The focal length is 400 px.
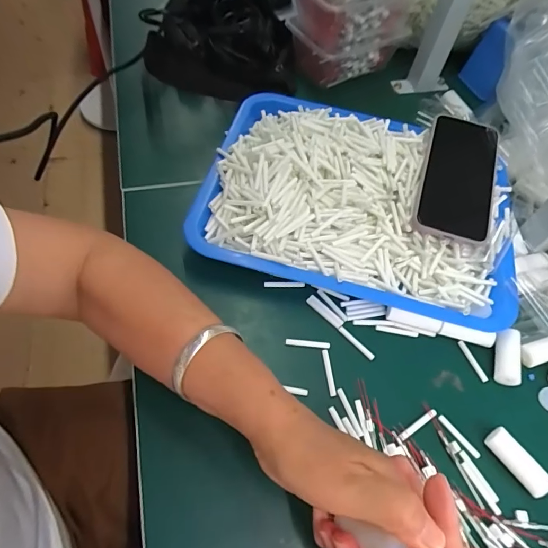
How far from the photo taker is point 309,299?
394mm

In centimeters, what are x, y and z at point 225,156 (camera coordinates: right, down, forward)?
(-5.2, -12.8, 43.0)

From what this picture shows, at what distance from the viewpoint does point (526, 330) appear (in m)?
0.393

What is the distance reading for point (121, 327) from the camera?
30.2 cm

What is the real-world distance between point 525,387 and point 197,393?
30.0 cm

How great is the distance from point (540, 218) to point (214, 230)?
0.339m

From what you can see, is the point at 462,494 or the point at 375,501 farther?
the point at 462,494

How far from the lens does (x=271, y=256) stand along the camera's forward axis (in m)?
0.378

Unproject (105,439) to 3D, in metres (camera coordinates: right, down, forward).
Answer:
(-0.166, 0.161, 0.407)

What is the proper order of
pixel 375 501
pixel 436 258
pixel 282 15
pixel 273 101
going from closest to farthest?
pixel 375 501, pixel 436 258, pixel 273 101, pixel 282 15

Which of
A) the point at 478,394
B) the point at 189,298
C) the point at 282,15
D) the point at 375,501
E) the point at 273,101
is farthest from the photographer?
the point at 282,15

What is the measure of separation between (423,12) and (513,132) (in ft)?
0.725

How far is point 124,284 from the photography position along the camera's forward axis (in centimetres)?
30.1

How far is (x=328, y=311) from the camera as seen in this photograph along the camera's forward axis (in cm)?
39.1

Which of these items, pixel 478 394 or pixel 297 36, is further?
pixel 297 36

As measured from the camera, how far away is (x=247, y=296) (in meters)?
0.401

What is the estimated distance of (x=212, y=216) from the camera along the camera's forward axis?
0.405m

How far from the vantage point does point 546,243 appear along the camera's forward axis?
42.7cm

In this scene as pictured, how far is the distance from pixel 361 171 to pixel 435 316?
0.565 feet

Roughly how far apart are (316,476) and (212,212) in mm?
265

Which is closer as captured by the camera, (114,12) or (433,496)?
(433,496)

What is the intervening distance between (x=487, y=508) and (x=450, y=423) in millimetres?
63

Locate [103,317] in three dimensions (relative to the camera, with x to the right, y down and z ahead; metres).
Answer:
(-0.128, 0.032, 0.306)
